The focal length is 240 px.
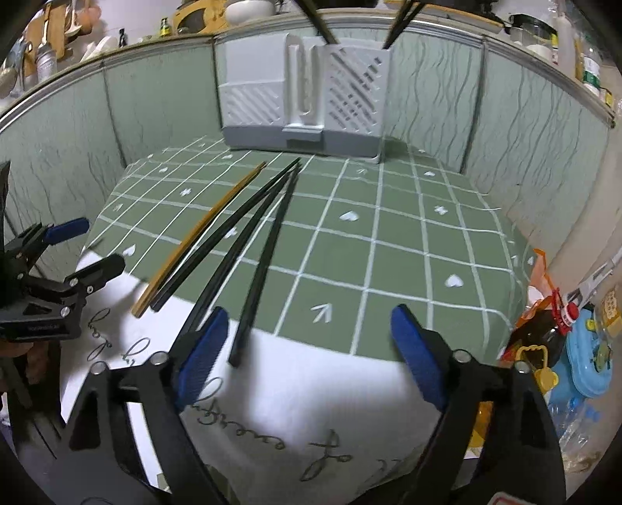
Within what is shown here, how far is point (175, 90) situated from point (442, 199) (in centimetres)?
87.9

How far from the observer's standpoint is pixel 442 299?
153mm

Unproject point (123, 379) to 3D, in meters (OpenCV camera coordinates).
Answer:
(-0.066, 0.046, 0.055)

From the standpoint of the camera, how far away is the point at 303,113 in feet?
0.948

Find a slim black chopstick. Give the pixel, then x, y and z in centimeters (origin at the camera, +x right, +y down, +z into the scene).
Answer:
[259,269], at (-3.6, 1.5, 17.3)

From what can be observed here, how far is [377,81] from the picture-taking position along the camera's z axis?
0.231 m

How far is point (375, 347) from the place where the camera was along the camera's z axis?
0.131 m

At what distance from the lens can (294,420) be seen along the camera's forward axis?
0.098 m

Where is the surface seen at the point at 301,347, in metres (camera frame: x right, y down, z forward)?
(-0.004, 0.059, 0.134)

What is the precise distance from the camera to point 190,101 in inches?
27.00

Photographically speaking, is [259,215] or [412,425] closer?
[412,425]

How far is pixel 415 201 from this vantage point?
0.244 m

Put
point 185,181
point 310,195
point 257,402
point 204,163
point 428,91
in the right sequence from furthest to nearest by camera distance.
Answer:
1. point 428,91
2. point 204,163
3. point 185,181
4. point 310,195
5. point 257,402

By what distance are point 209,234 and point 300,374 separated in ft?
0.470

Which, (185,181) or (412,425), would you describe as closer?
(412,425)

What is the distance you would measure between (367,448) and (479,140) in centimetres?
64.4

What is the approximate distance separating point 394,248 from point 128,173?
0.435 m

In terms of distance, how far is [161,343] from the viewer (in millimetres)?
127
